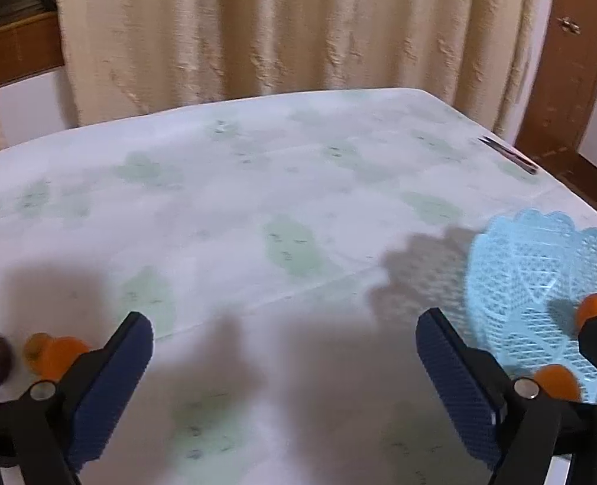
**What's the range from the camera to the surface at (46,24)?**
0.451 meters

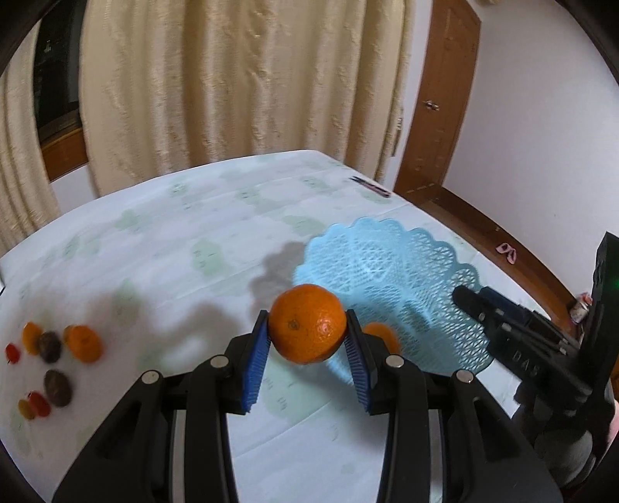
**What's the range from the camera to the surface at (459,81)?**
1.269 meters

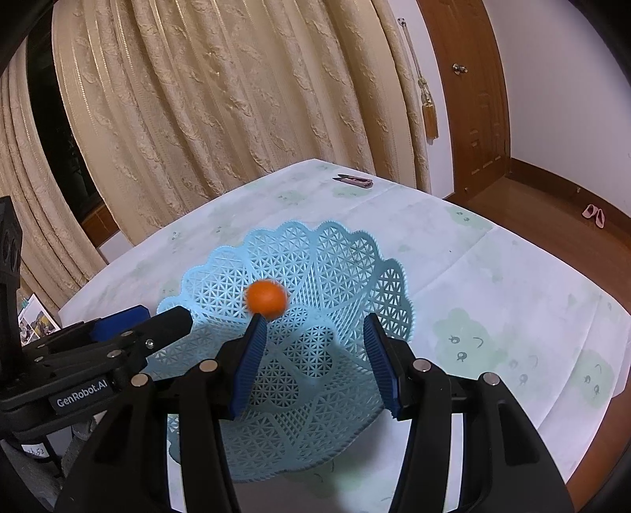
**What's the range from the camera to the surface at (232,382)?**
0.072 meters

